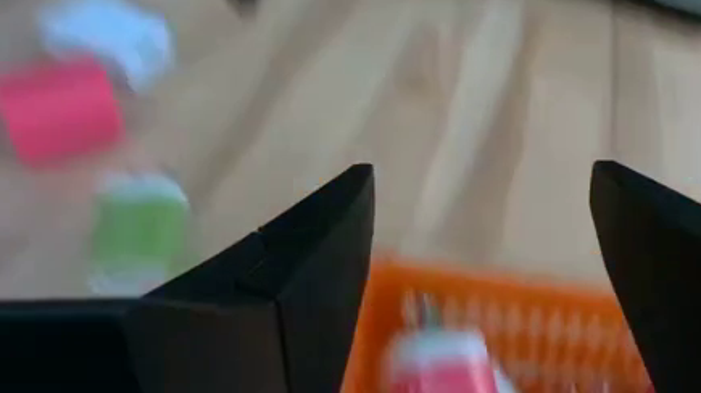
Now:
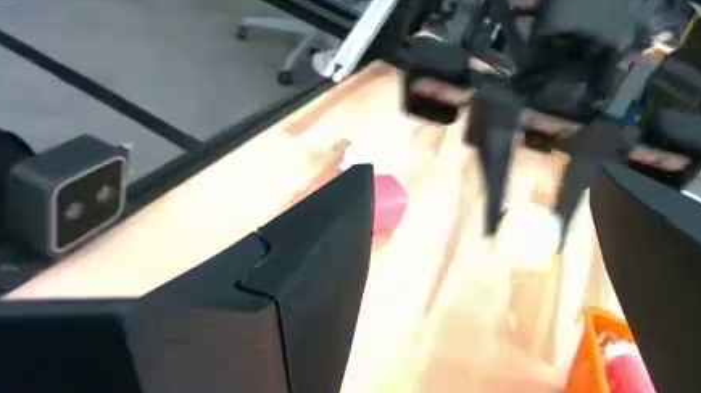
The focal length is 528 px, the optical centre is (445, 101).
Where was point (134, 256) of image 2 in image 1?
out of view
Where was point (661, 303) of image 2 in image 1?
on the gripper
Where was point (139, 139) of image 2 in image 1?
hidden
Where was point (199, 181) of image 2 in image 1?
out of view
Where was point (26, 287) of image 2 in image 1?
out of view
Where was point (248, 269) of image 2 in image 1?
on the gripper
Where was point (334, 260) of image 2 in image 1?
on the gripper
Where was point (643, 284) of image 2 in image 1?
on the gripper
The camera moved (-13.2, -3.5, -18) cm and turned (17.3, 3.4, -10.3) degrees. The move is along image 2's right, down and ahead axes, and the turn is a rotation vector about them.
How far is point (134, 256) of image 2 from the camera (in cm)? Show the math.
Same point in image 1: out of view, so can't triangulate
Estimated depth: about 29.3 cm
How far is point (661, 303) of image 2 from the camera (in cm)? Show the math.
Same point in image 1: it moves with the camera, so can't triangulate
Estimated depth: about 7.9 cm
